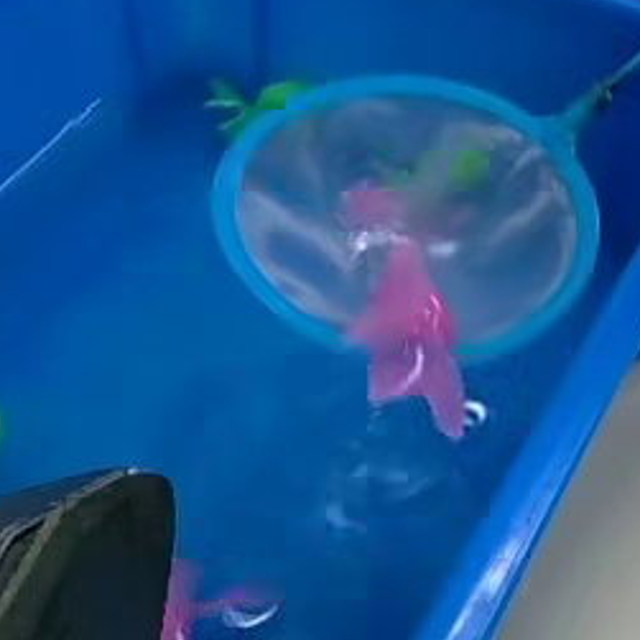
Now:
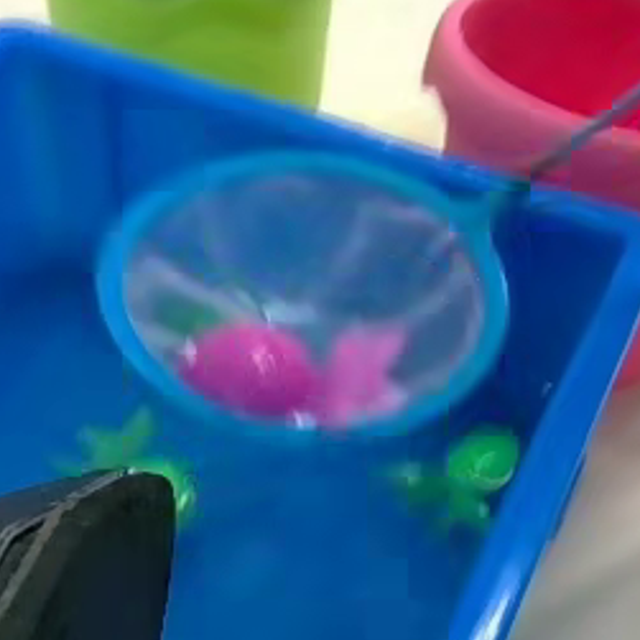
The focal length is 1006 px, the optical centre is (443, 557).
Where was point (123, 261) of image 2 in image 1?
moved
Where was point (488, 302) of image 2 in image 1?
moved
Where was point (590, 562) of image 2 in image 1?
out of view
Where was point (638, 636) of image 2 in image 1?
out of view
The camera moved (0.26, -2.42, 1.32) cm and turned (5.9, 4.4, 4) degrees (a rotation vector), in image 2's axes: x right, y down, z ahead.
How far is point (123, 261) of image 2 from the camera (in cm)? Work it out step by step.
Match in image 1: it moved, so can't triangulate
Depth by eye ≈ 18.6 cm
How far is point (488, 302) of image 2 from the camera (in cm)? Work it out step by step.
Match in image 1: it moved, so can't triangulate
Depth by eye ≈ 20.7 cm
